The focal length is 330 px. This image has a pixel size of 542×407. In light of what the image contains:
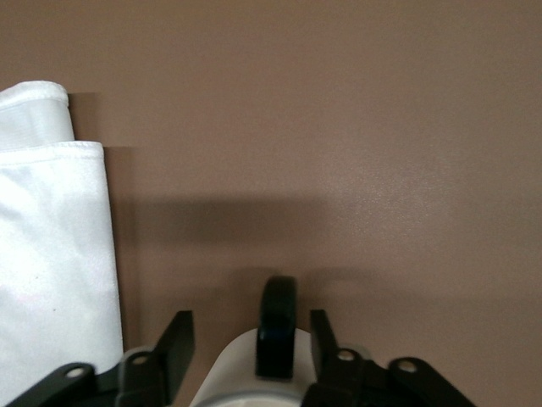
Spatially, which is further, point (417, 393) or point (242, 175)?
point (242, 175)

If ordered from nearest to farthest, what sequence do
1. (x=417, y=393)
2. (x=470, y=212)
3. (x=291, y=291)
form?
(x=417, y=393), (x=291, y=291), (x=470, y=212)

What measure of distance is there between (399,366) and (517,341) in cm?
13.8

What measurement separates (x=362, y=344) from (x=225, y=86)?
0.598ft

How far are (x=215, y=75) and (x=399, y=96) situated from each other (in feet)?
0.380

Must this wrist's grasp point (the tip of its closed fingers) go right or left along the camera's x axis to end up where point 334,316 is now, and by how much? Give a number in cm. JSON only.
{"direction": "right", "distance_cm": 4.9}

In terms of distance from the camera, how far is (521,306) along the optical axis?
0.192m

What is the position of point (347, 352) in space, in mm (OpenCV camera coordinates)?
(26, 52, 115)

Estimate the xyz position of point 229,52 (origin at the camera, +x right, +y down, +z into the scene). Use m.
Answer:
(-0.028, -0.098, 0.209)

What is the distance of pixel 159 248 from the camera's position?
0.695ft

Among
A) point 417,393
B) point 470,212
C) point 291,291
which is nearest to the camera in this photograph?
point 417,393

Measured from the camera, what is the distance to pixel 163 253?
212 mm

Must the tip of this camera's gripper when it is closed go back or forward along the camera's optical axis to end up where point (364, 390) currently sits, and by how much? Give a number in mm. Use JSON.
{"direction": "back", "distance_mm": 62}

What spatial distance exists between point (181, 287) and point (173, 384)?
9.0cm

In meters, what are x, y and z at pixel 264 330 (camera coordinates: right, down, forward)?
(-0.003, 0.051, 0.133)

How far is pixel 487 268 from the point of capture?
0.194 metres

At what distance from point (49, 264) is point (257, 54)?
0.193m

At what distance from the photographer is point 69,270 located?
213 mm

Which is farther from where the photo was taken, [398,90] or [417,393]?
[398,90]

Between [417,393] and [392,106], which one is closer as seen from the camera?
[417,393]

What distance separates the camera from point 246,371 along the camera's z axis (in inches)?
5.24

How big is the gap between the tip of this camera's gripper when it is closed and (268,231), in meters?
0.061

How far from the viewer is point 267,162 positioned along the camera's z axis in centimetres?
20.6

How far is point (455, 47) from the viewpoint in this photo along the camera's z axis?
0.197m

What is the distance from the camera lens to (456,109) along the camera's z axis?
0.196m

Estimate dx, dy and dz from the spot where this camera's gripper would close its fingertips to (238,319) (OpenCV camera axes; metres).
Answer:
(-0.011, 0.013, 0.043)

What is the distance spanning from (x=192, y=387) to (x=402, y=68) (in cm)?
24.0
